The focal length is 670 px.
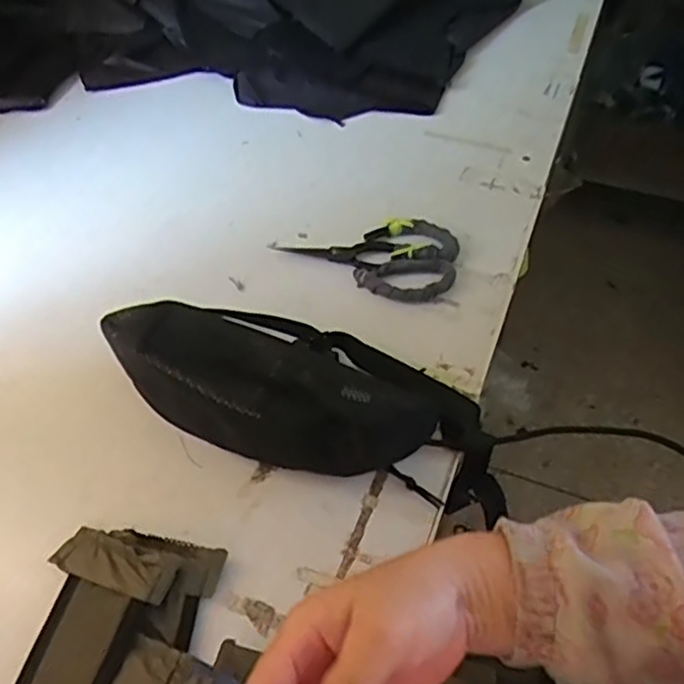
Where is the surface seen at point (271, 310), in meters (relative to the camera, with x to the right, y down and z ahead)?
(-0.066, -0.030, 0.636)

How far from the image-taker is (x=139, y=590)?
47.2cm

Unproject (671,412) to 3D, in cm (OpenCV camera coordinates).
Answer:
(68.6, 14.6, 139.8)

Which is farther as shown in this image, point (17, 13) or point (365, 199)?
point (17, 13)

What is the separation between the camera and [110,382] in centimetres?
60.2

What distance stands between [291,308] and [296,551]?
227mm

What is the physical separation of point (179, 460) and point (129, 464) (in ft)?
0.140

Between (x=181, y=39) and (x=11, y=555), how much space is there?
26.44 inches

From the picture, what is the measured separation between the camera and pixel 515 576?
1.140ft

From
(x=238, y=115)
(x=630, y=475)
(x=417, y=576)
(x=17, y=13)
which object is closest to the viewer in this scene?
(x=417, y=576)

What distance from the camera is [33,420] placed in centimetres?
58.9

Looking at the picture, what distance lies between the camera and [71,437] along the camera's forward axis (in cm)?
57.9

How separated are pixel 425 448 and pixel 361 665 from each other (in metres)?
0.254

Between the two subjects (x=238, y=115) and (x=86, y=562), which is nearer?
(x=86, y=562)

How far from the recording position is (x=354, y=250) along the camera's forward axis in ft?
2.229

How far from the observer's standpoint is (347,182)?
2.460 feet

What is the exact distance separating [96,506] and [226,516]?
108 millimetres

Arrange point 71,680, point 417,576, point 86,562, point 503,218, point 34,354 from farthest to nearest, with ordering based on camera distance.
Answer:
point 503,218, point 34,354, point 86,562, point 71,680, point 417,576

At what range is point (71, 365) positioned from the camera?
0.617 meters

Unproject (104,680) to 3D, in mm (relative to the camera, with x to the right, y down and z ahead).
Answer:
(-157, 224, 443)

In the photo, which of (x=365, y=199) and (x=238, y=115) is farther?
(x=238, y=115)

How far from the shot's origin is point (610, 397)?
140.5 cm

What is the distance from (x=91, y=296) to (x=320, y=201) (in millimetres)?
258
